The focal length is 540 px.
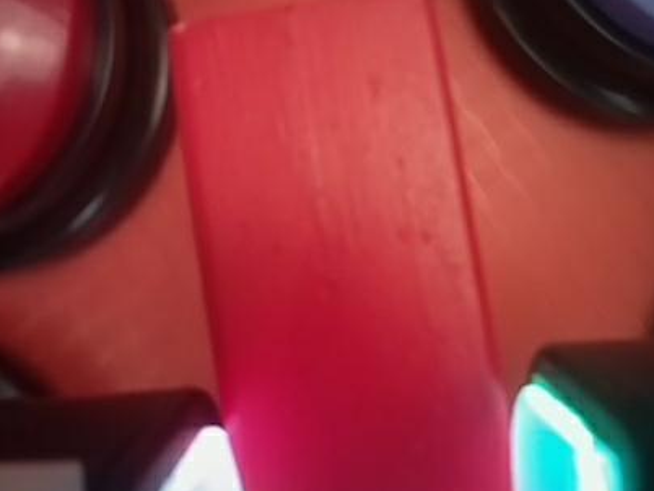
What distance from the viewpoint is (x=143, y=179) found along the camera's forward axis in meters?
0.118

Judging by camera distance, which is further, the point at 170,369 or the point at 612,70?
the point at 170,369

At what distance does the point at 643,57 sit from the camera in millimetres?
94

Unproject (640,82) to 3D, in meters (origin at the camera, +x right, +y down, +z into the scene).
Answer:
(0.063, -0.033, 0.101)

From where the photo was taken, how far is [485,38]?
0.117 metres

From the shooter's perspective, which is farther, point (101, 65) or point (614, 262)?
point (614, 262)

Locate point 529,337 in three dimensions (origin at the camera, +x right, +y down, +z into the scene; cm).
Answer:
(4.6, 2.1, 11.9)

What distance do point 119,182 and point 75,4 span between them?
35mm

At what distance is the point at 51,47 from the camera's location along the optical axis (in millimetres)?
84

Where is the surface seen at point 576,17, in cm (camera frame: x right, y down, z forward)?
(4.6, -4.3, 9.4)

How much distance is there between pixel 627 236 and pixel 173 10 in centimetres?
11.5

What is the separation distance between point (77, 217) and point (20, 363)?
0.131 ft

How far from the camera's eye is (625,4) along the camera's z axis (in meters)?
0.087

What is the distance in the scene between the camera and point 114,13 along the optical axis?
0.094 metres

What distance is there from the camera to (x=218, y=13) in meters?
0.119

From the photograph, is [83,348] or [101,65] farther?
[83,348]

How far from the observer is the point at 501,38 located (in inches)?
4.36

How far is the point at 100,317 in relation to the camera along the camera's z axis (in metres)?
0.122

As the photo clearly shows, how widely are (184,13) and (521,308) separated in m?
0.100
